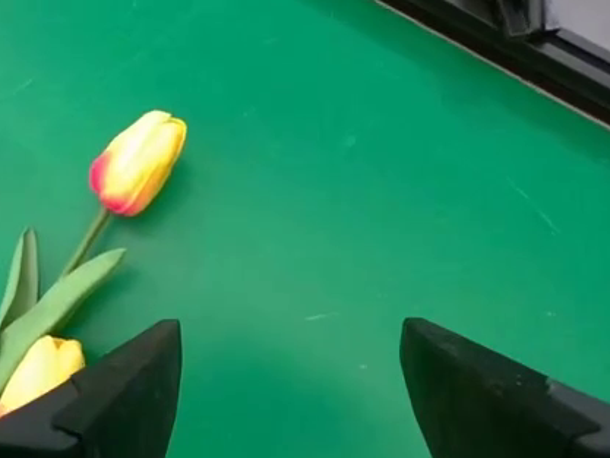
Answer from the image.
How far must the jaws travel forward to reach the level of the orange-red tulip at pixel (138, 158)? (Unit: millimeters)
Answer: 110 mm
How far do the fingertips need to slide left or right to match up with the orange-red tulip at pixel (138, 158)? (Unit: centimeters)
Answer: left by 5.7 cm
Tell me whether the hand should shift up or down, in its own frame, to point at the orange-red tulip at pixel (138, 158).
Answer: up
